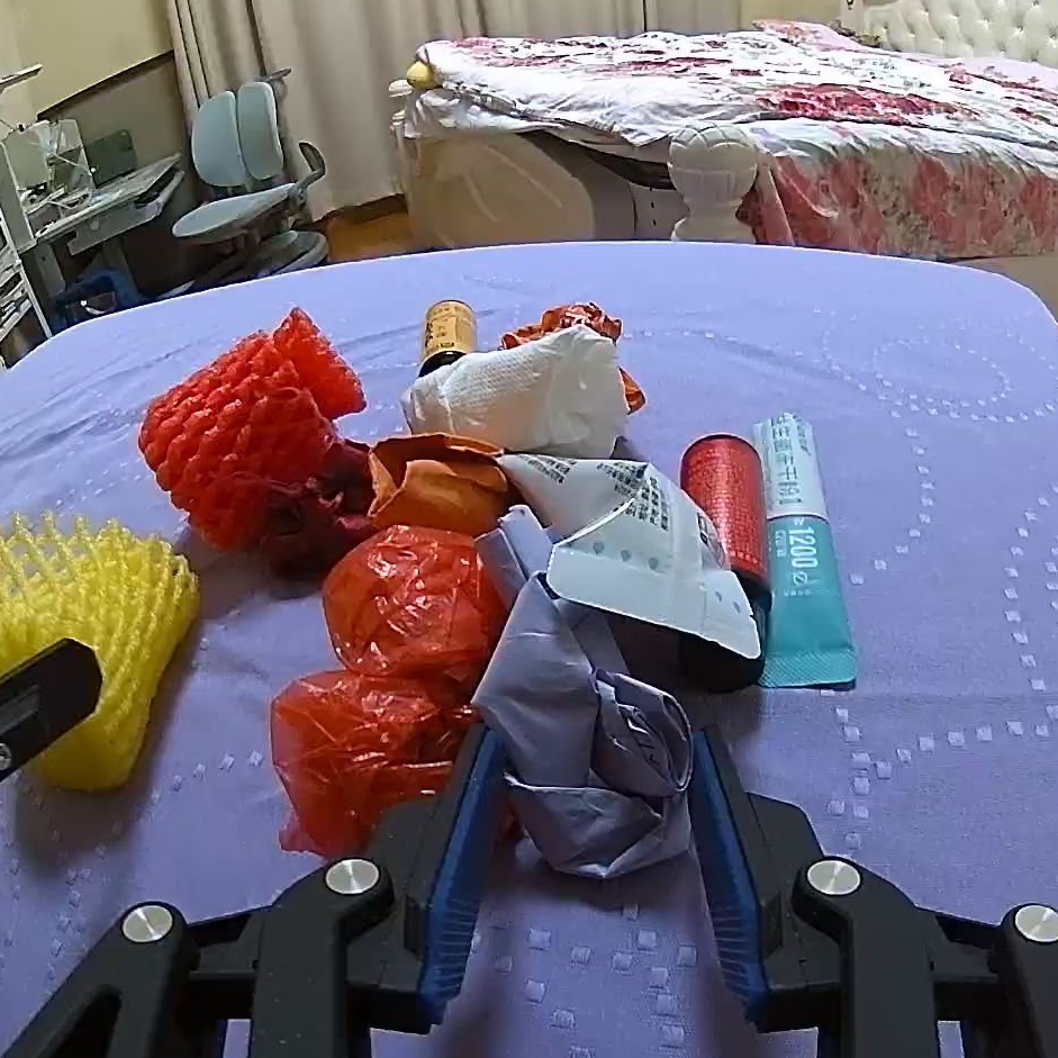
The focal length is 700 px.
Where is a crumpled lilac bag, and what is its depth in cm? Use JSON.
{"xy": [597, 751], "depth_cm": 12.2}
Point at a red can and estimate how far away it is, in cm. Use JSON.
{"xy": [726, 504], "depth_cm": 17.2}
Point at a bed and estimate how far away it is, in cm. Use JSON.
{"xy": [822, 121], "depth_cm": 72.1}
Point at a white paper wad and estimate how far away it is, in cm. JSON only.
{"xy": [530, 391], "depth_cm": 18.2}
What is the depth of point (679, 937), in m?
0.119
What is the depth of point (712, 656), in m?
0.147
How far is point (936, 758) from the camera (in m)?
0.137
